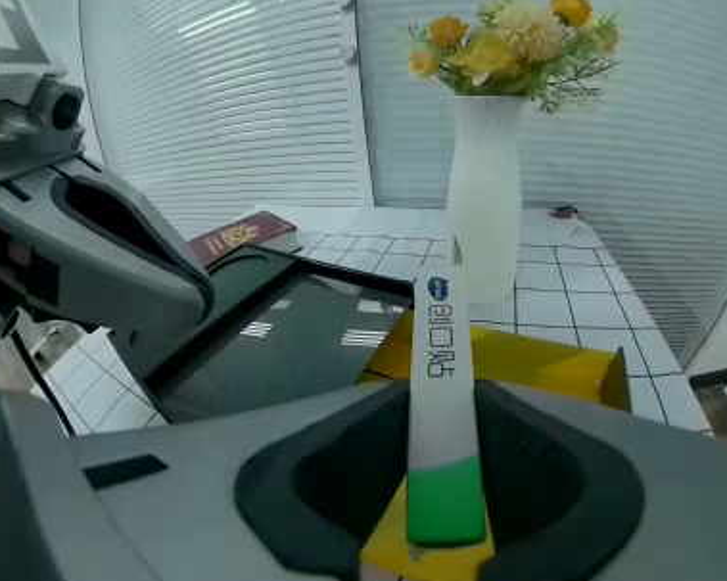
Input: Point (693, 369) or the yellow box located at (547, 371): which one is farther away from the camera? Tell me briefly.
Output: Point (693, 369) is deeper.
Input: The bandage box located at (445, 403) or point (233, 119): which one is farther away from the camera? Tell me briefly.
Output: Point (233, 119) is deeper.
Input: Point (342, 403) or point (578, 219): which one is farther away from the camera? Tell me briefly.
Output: Point (578, 219) is deeper.
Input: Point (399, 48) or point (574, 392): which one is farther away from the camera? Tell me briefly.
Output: Point (399, 48) is deeper.
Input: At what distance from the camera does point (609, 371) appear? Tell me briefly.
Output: Roughly 19.3 centimetres.
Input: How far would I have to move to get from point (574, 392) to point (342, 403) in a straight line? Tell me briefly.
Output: They're about 23.2 centimetres apart.
